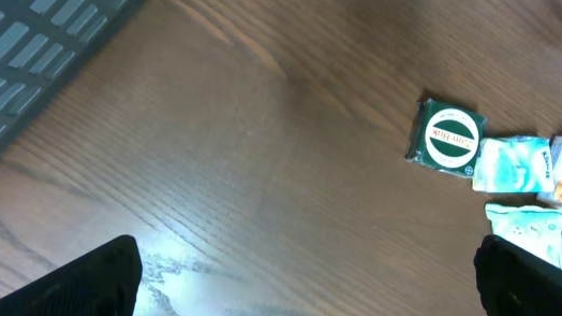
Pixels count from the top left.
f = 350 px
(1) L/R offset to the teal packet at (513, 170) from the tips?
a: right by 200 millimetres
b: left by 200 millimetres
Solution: a
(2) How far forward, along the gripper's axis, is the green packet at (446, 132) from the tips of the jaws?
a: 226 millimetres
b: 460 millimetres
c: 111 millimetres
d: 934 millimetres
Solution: a
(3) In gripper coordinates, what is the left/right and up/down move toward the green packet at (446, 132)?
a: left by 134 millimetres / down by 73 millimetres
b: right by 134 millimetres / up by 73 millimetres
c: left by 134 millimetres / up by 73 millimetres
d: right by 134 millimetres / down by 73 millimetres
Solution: d
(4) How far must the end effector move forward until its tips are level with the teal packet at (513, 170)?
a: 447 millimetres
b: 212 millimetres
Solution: b
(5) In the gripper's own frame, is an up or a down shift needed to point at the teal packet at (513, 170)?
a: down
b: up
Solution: a
